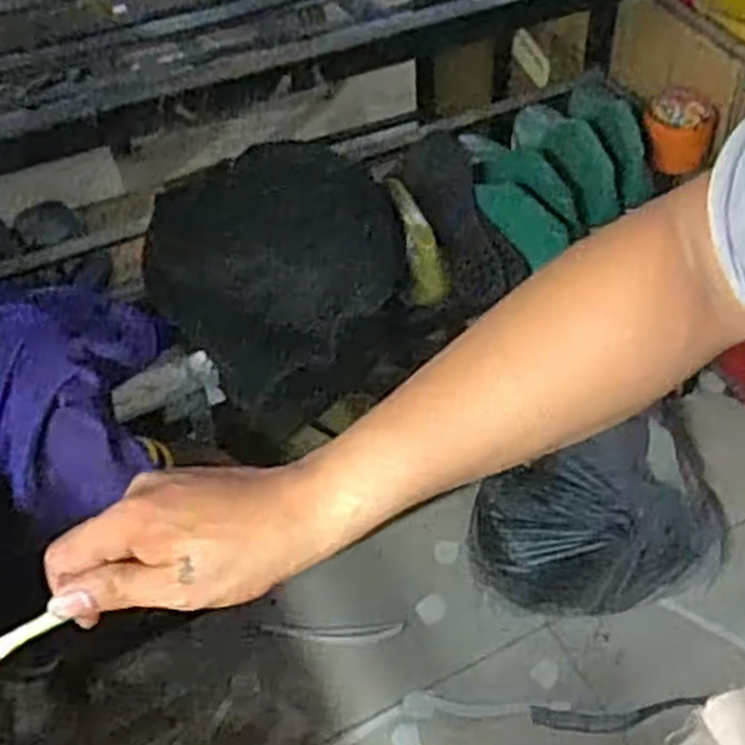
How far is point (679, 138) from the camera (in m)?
1.032
